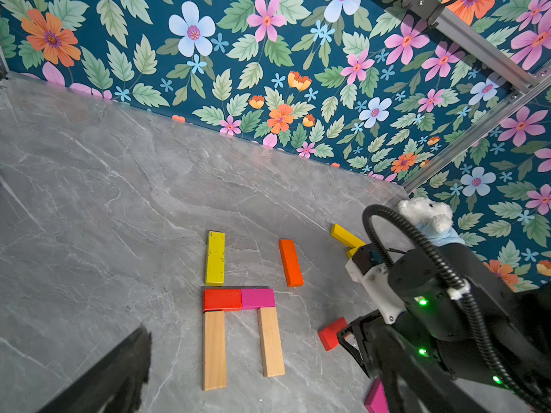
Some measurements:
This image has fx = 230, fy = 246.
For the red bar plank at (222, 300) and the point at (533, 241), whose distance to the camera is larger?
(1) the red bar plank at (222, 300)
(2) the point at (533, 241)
(2) the point at (533, 241)
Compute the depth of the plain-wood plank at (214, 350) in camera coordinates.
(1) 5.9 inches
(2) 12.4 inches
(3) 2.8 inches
(2) 12.4 inches
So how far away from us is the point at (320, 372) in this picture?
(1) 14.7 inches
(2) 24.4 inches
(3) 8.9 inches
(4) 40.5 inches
(1) 14.7 inches
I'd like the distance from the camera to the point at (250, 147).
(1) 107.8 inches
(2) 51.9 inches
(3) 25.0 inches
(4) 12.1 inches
(3) 25.0 inches
